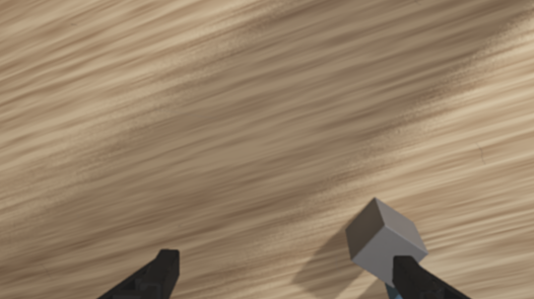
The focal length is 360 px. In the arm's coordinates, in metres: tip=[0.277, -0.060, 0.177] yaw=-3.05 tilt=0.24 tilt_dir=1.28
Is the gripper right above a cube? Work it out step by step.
Cube: at (383, 239)
Going straight down, the gripper lands at: (292, 150)
Gap right in the image ~ 0.063 m
Gap up in the image ~ -0.045 m
Image right, in the arm's axes = (cos(yaw), sin(yaw)) = (cos(-3.05), sin(-3.05)) = (-0.996, -0.091)
Image up, in the arm's axes = (-sin(yaw), cos(yaw)) = (0.091, -0.996)
Move = gap right * image right + gap up * image up = 0.063 * (-0.996, -0.091) + (-0.045) * (0.091, -0.996) = (-0.067, 0.039) m
Goal = tip + move = (0.277, -0.060) + (-0.067, 0.039) = (0.210, -0.021) m
Distance to move = sqrt((-0.067)**2 + 0.039**2) = 0.078 m
Lined up (within 0.02 m)? 0.078 >= 0.02, so no
